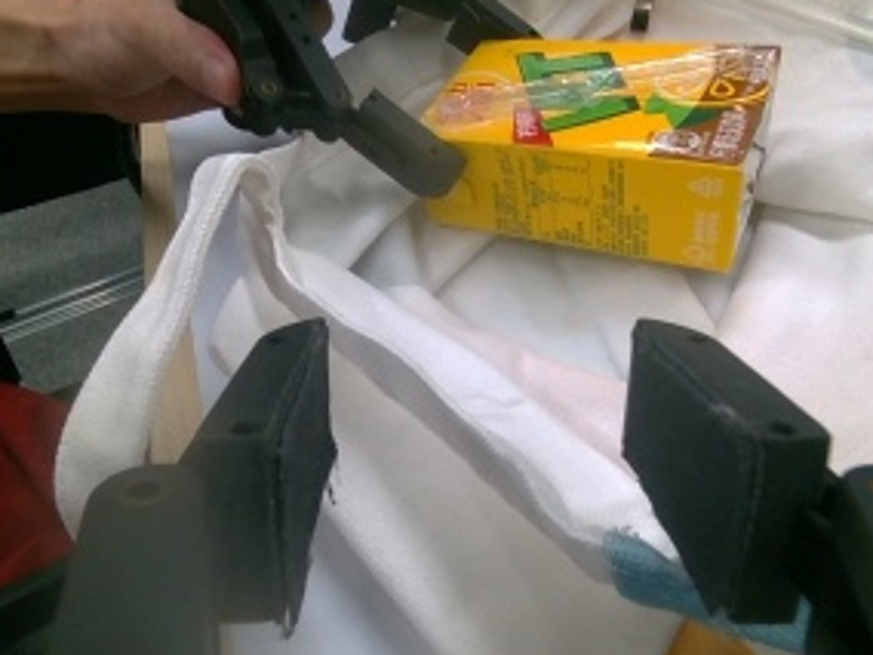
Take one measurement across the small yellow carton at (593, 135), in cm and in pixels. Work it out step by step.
Physical size ≈ 7.3 cm
Endpoints: (576, 245), (609, 41)
Size in the image = √((609 − 576)² + (245 − 41)²) = 207 px
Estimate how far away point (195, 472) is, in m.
0.069
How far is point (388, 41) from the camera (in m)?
0.258
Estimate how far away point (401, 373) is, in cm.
12.8
